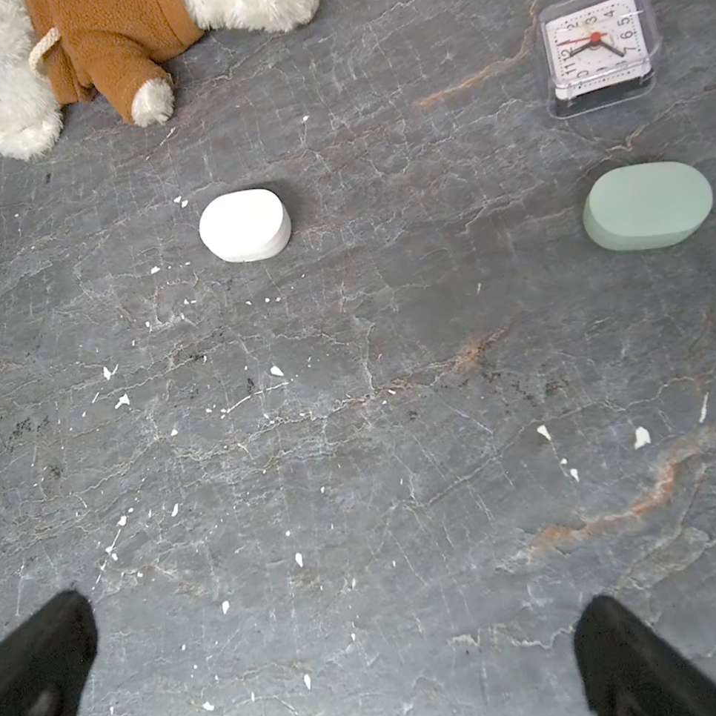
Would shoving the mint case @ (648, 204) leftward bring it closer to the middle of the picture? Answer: yes
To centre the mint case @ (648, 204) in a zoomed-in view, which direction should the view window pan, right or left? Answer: right
